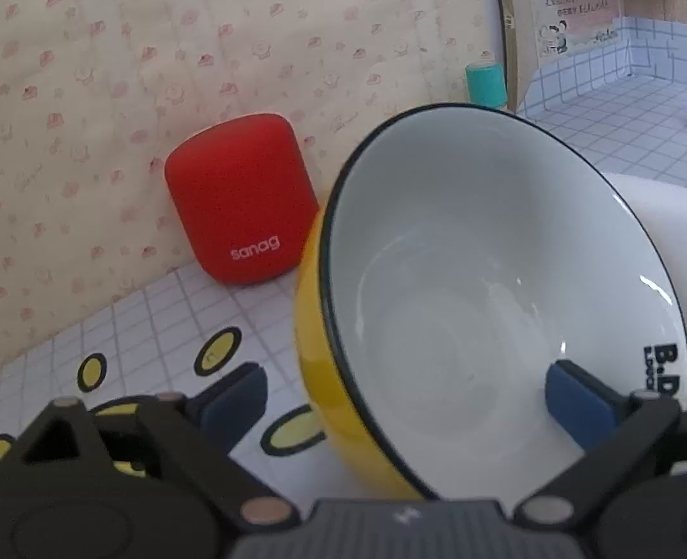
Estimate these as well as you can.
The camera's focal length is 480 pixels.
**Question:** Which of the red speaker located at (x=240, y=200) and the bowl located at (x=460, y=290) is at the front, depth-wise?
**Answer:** bowl

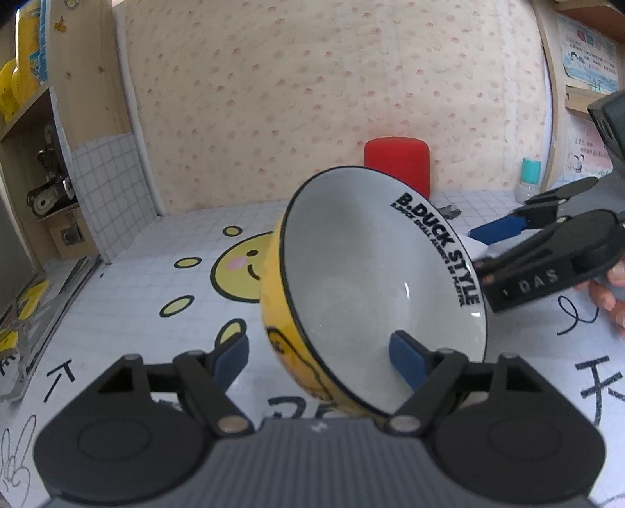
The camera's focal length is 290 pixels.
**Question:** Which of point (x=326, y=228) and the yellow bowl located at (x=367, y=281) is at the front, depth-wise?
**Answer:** point (x=326, y=228)

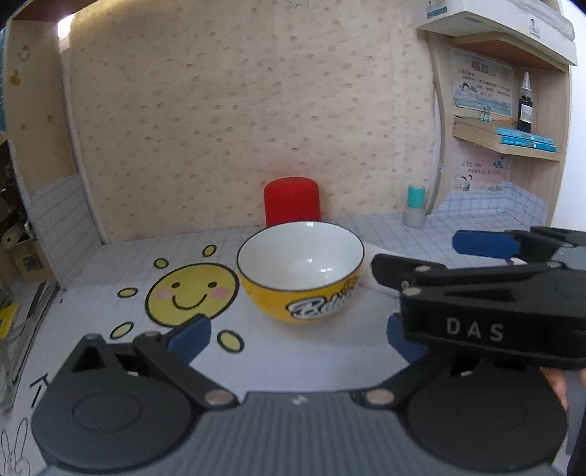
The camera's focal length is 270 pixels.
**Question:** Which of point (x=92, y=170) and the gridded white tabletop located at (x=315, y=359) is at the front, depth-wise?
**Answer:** gridded white tabletop located at (x=315, y=359)

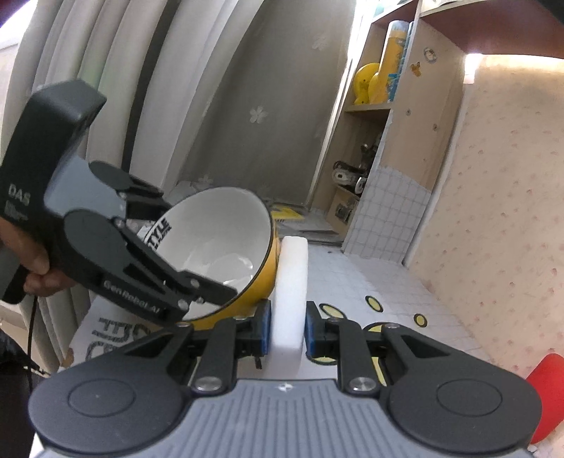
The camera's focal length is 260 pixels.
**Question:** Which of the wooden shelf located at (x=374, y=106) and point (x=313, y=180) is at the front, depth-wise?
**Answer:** wooden shelf located at (x=374, y=106)

